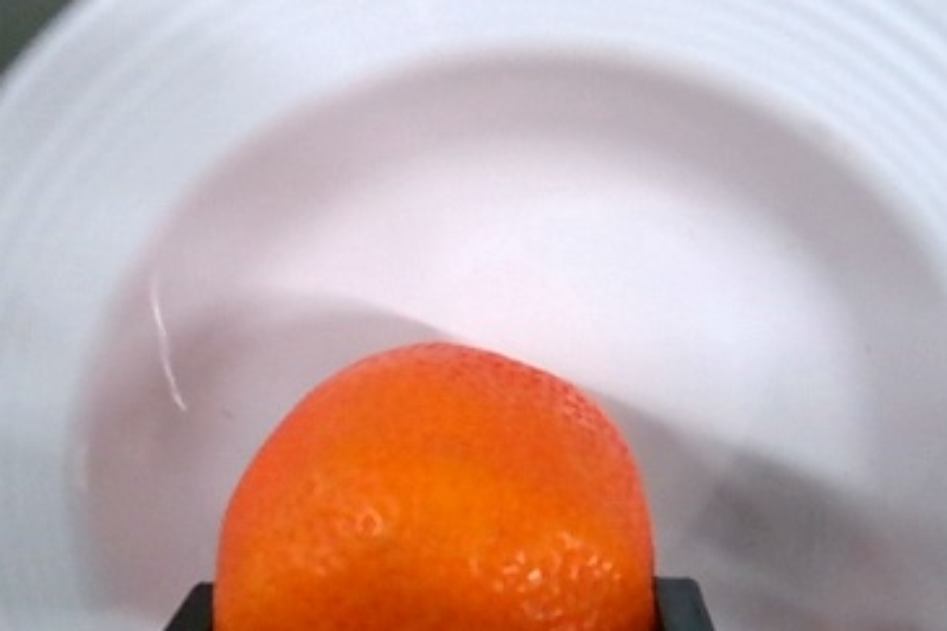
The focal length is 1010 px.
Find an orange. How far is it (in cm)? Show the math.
Location: (439, 580)
Edges: (216, 590), (652, 590)
Apparent size = 652 - 216 = 436 px
True size: about 6.1 cm
Depth = focal length * true size / apparent size = 1010 * 6.1 / 436 = 14.1 cm
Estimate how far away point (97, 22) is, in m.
0.15
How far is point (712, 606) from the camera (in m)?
0.20
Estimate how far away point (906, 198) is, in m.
0.16
